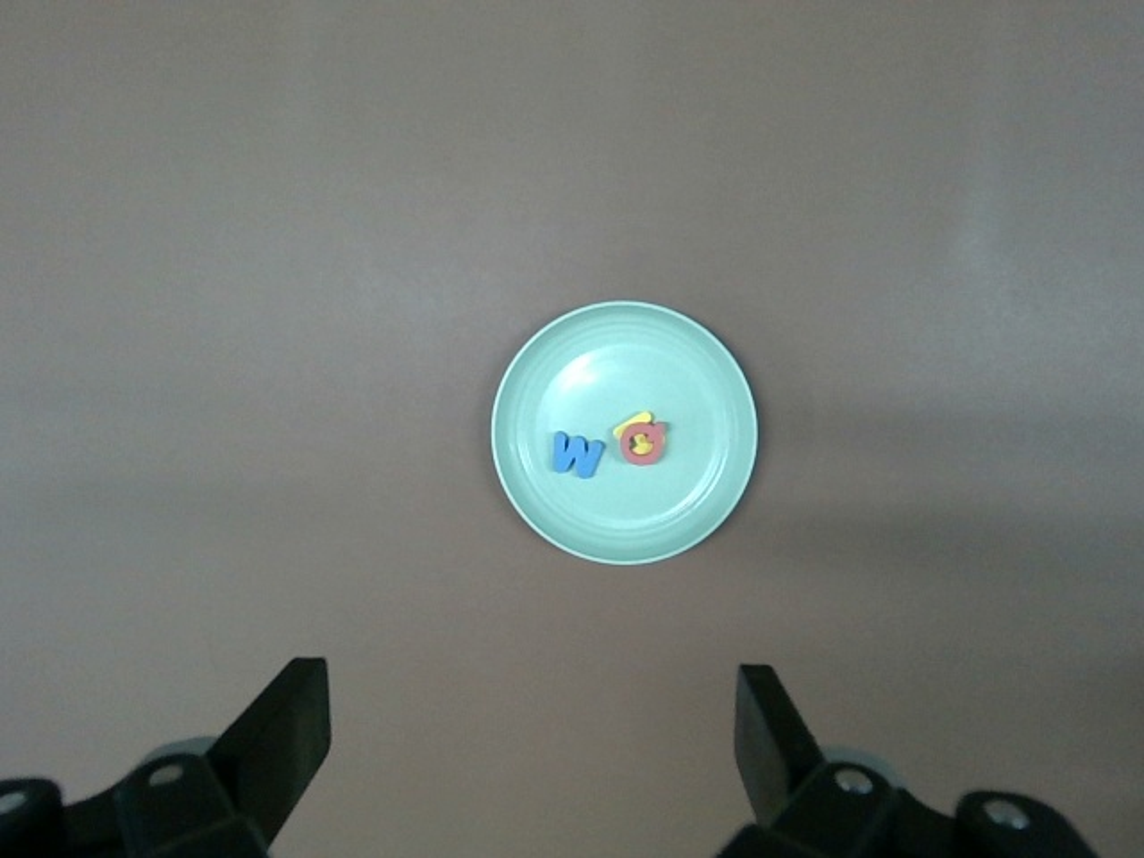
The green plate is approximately 20.0 centimeters in width.
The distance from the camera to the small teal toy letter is 54.3 centimeters.
